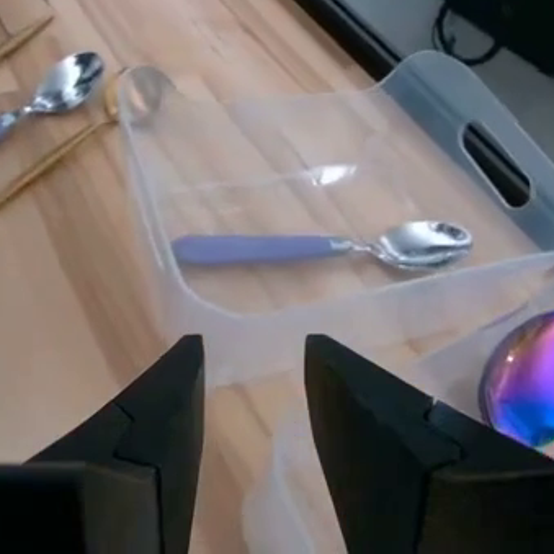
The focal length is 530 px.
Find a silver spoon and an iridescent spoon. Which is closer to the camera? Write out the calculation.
Silver spoon: pixel (424, 244), depth ≈ 28.8 cm
Iridescent spoon: pixel (536, 381), depth ≈ 22.9 cm
Compare the depths: 22.9 < 28.8
Answer: iridescent spoon
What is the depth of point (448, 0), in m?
2.08
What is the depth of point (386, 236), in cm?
29.5
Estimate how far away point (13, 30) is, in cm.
37.1
